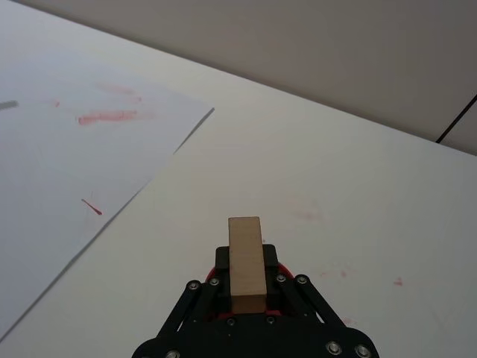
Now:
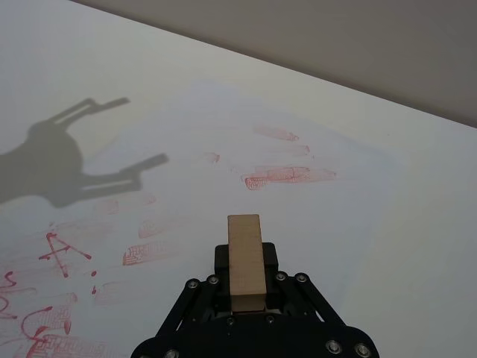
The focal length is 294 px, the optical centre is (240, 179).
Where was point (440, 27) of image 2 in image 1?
[249, 20]
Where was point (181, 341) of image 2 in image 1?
on the gripper
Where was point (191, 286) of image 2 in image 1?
on the gripper
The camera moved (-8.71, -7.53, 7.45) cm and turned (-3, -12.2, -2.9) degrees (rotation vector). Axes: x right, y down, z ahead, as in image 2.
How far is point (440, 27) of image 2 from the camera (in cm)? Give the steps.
In image 1: (249, 20)
Lens distortion: small
Without the rotation = (249, 20) rotated by (3, 12.2, 2.9) degrees = (323, -4)
Disparity in x = 323 - 440 = -117 px
Pixels from centre = 323 - 240 = 83 px
Depth = (focal length * move right - pixels from centre * move ahead) / disparity = (294 * (-8.71) - 83 * 7.45) / (-117) = (-2560.74 - 618.35) / (-117) = -3179.09 / (-117) = 27.2 cm
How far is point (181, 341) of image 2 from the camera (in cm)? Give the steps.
In image 1: it moves with the camera, so can't triangulate
Depth by eye ~ 10.1 cm
